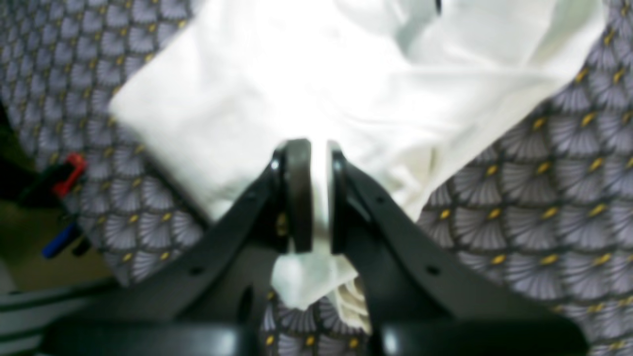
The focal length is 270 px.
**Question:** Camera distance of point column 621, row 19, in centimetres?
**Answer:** 16.2 centimetres

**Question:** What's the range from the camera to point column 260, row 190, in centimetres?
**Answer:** 8.9 centimetres

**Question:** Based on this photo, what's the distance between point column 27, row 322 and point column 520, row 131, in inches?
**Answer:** 16.9 inches

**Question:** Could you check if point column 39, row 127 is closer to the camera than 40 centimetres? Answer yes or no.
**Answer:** Yes

